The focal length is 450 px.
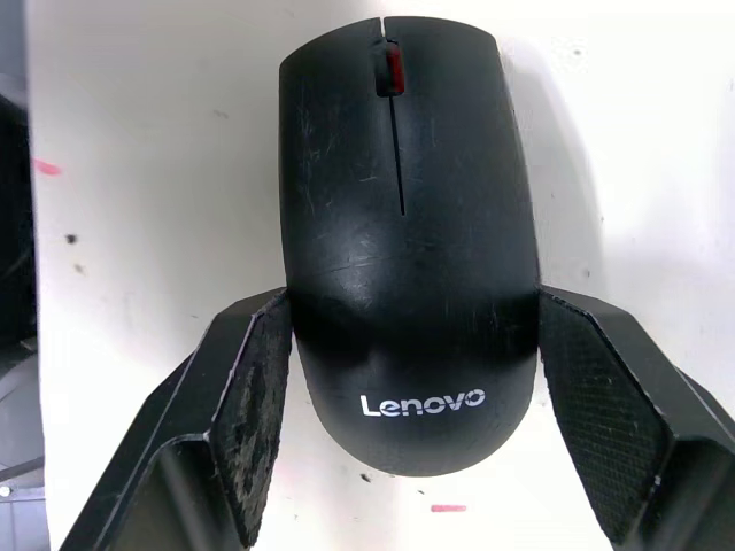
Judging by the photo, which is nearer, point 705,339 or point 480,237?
point 480,237

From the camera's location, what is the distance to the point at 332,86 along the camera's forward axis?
0.101 metres

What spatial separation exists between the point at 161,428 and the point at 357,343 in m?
0.042

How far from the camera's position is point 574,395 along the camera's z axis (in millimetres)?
82

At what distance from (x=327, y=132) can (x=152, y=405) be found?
0.066 meters

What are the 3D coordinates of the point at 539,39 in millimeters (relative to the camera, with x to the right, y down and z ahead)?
(50, -67, 129)

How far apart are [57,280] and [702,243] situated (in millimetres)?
186

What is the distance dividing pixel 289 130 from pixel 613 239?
3.71 inches

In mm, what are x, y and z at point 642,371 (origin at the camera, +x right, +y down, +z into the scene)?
(40, 15, 64)

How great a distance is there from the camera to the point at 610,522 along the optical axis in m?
0.069

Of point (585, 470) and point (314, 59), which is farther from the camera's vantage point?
point (314, 59)

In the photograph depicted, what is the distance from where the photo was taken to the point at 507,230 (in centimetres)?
9.8

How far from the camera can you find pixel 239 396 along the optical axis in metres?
0.066

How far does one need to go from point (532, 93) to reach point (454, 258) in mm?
68

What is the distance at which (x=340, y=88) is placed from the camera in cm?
10.0

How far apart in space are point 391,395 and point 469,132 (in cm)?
5.9

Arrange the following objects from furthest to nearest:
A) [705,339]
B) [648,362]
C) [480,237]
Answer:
[705,339] > [480,237] > [648,362]

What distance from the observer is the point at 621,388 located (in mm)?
65

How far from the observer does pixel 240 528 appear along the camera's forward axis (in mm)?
66

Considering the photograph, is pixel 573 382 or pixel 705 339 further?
pixel 705 339

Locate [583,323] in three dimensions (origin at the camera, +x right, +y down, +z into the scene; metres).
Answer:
(0.038, 0.009, 0.077)

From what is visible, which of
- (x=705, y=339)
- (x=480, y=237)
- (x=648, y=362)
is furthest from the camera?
(x=705, y=339)

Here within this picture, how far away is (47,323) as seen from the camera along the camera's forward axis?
0.427 ft
